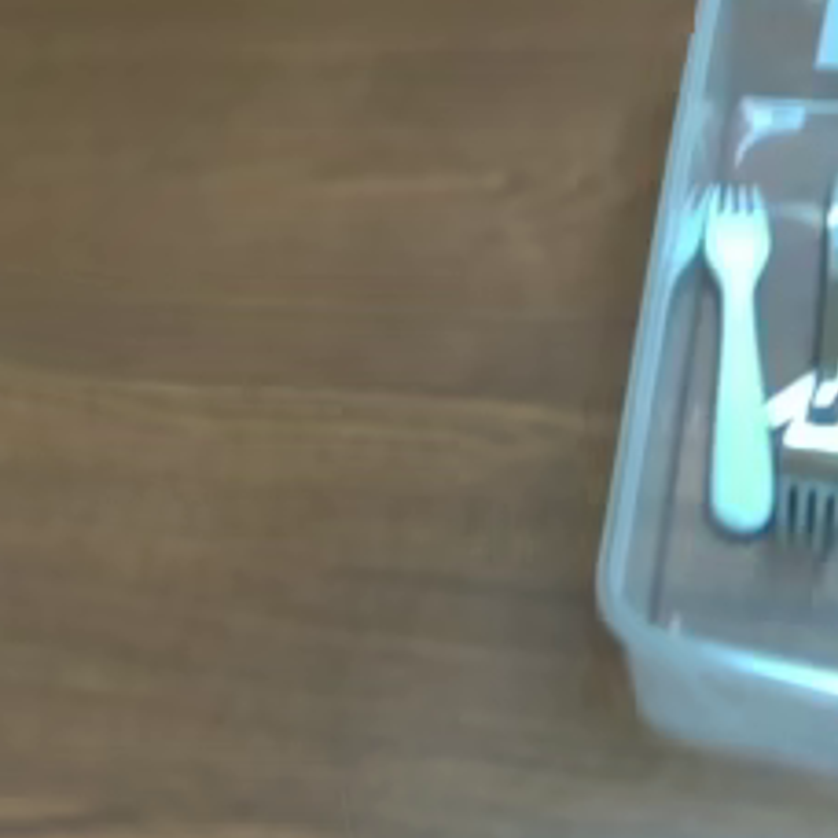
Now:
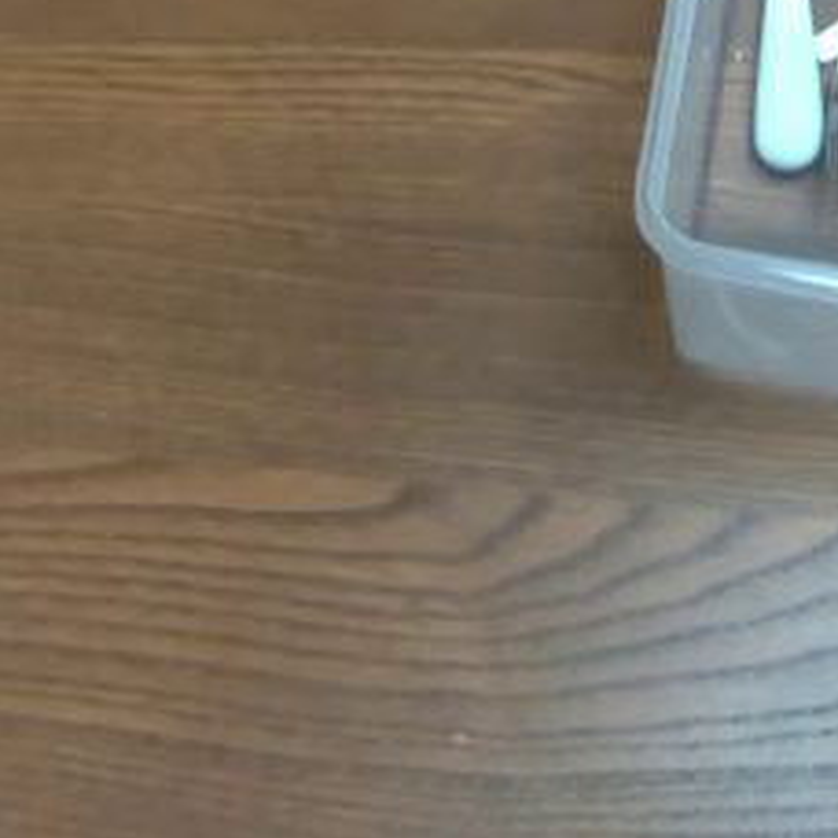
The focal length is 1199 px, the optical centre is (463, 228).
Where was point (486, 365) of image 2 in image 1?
[455, 721]
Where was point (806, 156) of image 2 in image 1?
[759, 520]
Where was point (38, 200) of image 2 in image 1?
[29, 533]
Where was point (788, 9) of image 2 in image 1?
[741, 375]
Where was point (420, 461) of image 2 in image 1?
[388, 821]
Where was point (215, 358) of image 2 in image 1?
[190, 704]
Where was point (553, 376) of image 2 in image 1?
[519, 735]
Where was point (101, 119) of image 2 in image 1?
[96, 454]
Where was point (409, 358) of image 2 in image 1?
[380, 711]
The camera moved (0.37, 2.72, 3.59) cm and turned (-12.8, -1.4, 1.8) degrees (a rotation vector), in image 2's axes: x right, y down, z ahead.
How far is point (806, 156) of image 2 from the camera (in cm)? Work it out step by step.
Same point in image 1: (759, 520)
Lens distortion: small
Without the rotation = (759, 520) rotated by (12.8, 1.4, -1.8) degrees = (786, 238)
Parallax in y = 238 − 156 = 82 px
Pixels from centre = 238 − 228 = 10 px
Depth = (focal length × move down − pixels from centre × move ahead) ÷ parallax = (1199 × 2.72 − 10 × 3.59) ÷ 82 = (3261.28 − 35.9) ÷ 82 = 3225.38 ÷ 82 = 39.3 cm
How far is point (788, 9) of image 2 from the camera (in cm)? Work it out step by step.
Same point in image 1: (741, 375)
Lens distortion: small
Without the rotation = (741, 375) rotated by (12.8, 1.4, -1.8) degrees = (772, 97)
Parallax in y = 97 − 9 = 88 px
Pixels from centre = 97 − 228 = -131 px
Depth = (focal length × move down − pixels from centre × move ahead) ÷ parallax = (1199 × 2.72 − (-131) × 3.59) ÷ 88 = (3261.28 − (-470.29)) ÷ 88 = 3731.57 ÷ 88 = 42.4 cm
